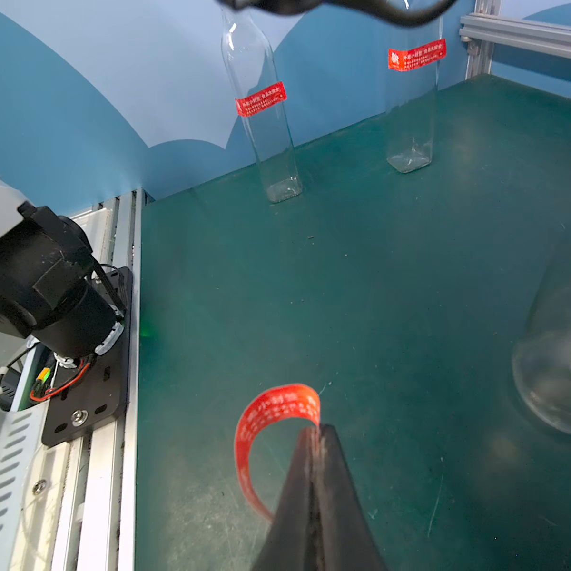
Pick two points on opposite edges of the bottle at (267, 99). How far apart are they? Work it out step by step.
Actual size ≈ 6.3 cm
Opposite edges: (237, 108), (286, 94)
Size in the image = sqrt((286 - 237)^2 + (108 - 94)^2) = 51 px
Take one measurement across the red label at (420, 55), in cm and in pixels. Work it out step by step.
Actual size ≈ 6.8 cm
Opposite edges: (388, 62), (446, 50)
Size in the image = sqrt((446 - 388)^2 + (62 - 50)^2) = 59 px
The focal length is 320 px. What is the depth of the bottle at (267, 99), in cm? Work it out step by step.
Distance = focal length * actual size / size in the image = 320 * 6.3 / 51 = 39.5 cm
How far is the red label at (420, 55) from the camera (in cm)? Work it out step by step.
Distance = focal length * actual size / size in the image = 320 * 6.8 / 59 = 36.9 cm
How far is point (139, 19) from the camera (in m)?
0.462
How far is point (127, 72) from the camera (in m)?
0.495
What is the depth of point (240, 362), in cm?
31.8
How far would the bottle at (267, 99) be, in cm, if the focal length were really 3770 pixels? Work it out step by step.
Distance = focal length * actual size / size in the image = 3770 * 6.3 / 51 = 465.7 cm
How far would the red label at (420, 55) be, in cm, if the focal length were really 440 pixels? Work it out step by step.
Distance = focal length * actual size / size in the image = 440 * 6.8 / 59 = 50.7 cm
